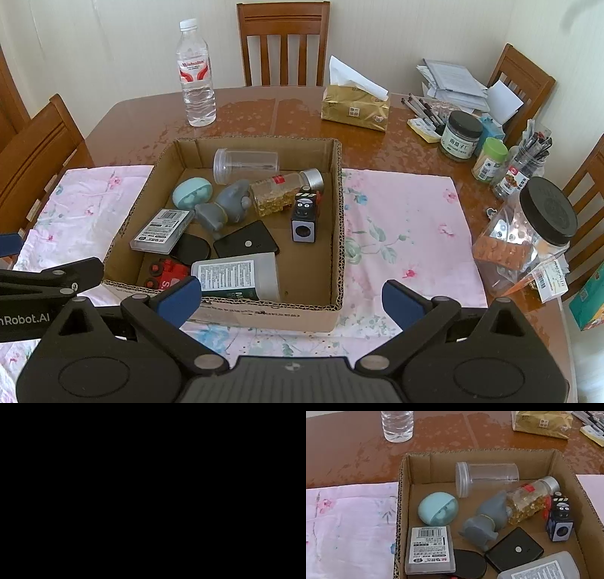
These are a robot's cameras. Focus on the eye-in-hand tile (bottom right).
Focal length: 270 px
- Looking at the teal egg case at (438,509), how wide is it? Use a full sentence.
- Measured across, the teal egg case at (438,509) comes to 6cm.
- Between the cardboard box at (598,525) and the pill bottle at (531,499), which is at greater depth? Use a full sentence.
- Checking the cardboard box at (598,525) against the pill bottle at (531,499), the farther from the camera turns out to be the pill bottle.
